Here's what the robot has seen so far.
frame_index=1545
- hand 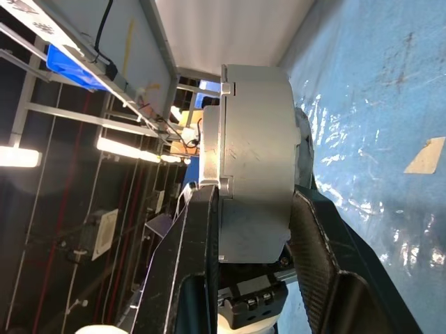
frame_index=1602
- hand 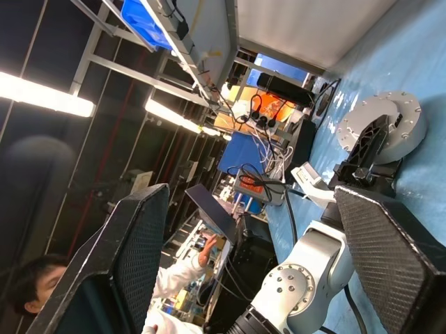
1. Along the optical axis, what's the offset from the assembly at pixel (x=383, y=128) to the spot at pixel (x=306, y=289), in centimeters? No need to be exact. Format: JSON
{"result_cm": -6}
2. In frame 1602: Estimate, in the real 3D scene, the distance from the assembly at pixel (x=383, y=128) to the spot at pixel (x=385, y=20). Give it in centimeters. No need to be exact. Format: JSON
{"result_cm": 44}
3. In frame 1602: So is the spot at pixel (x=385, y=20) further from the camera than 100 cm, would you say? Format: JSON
{"result": false}
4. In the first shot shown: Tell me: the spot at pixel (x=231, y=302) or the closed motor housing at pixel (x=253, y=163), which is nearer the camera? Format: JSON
{"result": "closed motor housing at pixel (x=253, y=163)"}
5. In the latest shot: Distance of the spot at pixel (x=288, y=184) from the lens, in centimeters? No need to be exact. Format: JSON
{"result_cm": 76}
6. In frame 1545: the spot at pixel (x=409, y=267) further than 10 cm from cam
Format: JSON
{"result": true}
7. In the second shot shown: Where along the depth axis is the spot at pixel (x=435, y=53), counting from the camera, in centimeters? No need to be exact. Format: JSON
{"result_cm": 34}
